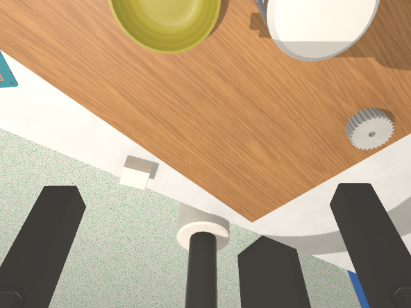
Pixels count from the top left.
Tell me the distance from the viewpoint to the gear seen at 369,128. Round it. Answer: 34 cm
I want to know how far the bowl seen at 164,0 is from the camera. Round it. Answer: 27 cm
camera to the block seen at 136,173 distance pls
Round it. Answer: 39 cm
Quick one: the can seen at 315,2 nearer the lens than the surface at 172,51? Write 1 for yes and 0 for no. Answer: 1
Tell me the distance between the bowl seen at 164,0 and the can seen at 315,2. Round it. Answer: 16 cm
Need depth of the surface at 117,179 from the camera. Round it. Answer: 130 cm
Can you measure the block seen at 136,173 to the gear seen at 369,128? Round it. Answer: 30 cm
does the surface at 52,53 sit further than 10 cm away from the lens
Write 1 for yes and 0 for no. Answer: 1
